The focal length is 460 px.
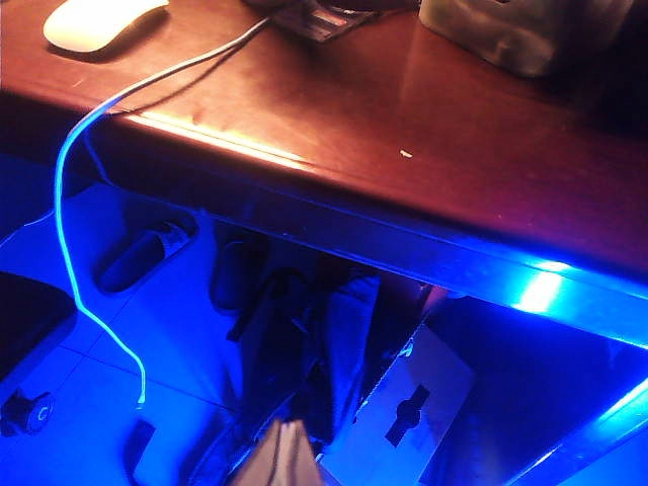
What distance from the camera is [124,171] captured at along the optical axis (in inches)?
12.76

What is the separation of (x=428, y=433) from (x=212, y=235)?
80.2cm

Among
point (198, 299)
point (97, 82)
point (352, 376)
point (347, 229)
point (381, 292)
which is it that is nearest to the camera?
point (347, 229)

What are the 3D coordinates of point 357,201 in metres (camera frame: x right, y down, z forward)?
(0.016, -0.026, 0.282)

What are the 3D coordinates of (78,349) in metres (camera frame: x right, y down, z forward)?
(-0.567, 0.236, 1.031)

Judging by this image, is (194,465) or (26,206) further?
(26,206)

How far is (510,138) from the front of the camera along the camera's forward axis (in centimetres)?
33.4

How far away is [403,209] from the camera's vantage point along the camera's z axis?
278 millimetres

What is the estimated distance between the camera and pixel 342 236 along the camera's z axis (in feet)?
0.995

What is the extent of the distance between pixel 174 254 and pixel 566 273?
1.111 m

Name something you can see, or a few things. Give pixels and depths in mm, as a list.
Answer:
- mouse [96,19]: 359 mm

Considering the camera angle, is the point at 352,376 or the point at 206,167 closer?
the point at 206,167

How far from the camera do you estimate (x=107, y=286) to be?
1.114 meters

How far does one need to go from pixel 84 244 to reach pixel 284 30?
102.5 cm

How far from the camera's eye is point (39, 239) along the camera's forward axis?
1207mm

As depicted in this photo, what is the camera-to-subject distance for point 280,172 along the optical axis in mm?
288

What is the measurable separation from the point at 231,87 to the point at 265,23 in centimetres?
11.3

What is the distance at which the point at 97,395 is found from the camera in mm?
967
